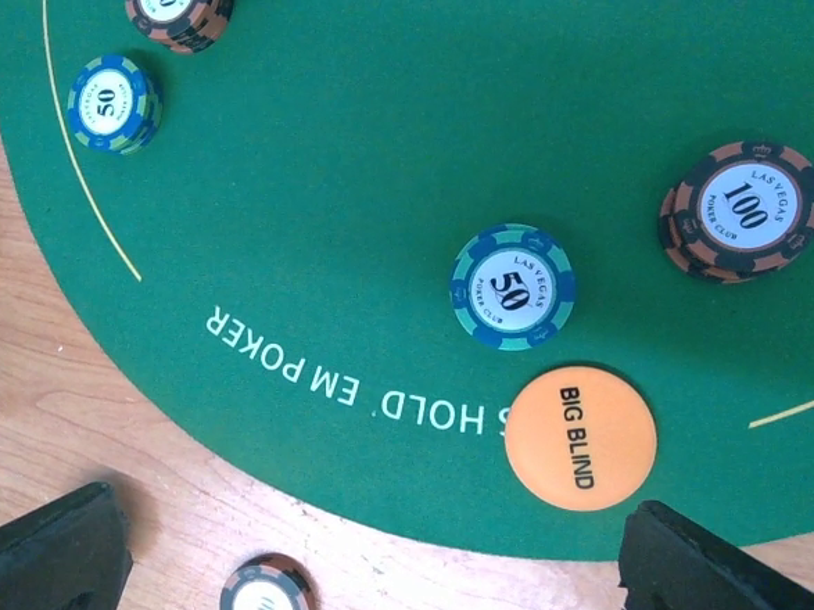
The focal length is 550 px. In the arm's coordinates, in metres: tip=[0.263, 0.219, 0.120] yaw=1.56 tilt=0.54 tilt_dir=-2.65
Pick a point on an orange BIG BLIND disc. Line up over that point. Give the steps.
Orange BIG BLIND disc: pixel (581, 430)
Going straight down, the gripper lands at: (459, 429)
Error right in the image ≈ 0.042 m
Error up in the image ≈ 0.002 m
Image right, in the arm's axes = (cos(yaw), sin(yaw)) = (cos(1.56), sin(1.56)) = (0.011, 1.000)
Image up, in the arm's axes = (-sin(yaw), cos(yaw)) = (-1.000, 0.011)
Move = error right × image right + error up × image up = 0.042 × (0.011, 1.000) + 0.002 × (-1.000, 0.011) = (-0.002, 0.042) m
Goal = tip + move = (0.263, 0.219) + (-0.002, 0.042) = (0.261, 0.261) m
Distance to move = √((-0.002)² + 0.042²) = 0.042 m
Lined up already (within 0.02 m)? 0.042 ≥ 0.02, so no
